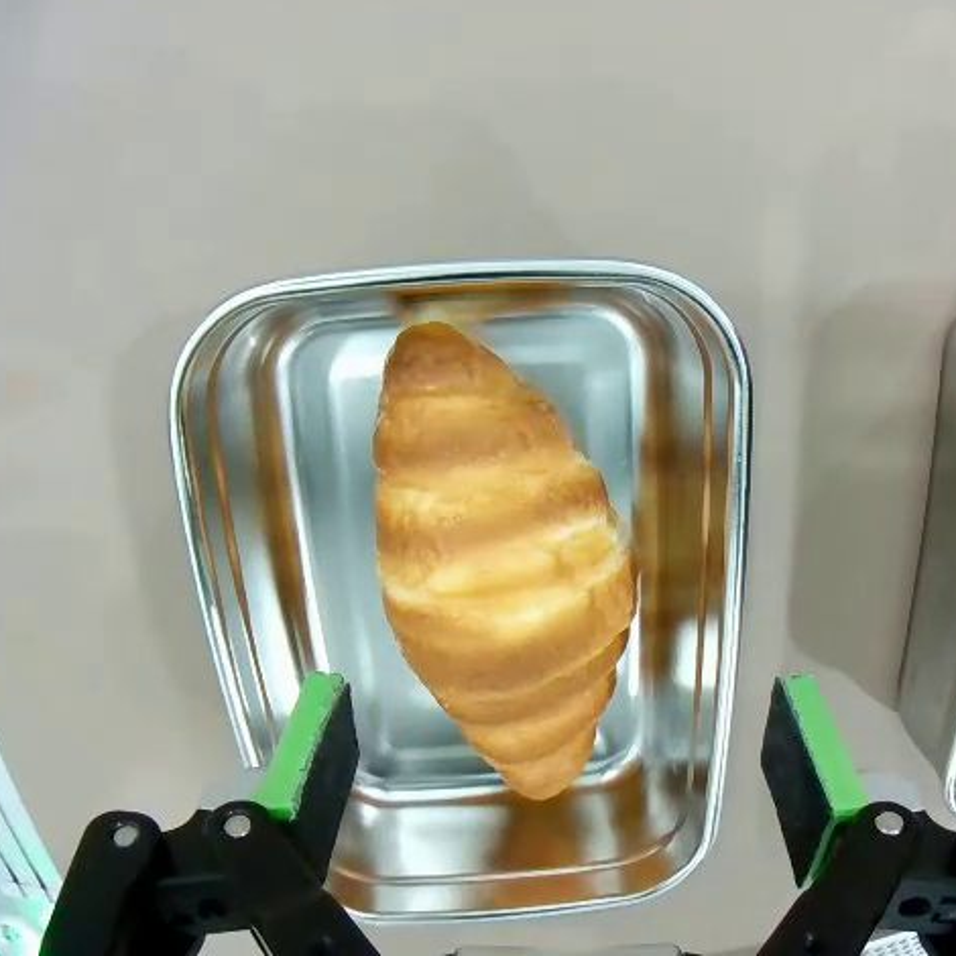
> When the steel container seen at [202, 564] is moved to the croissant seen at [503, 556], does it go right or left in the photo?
Right
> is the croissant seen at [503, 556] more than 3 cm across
Yes
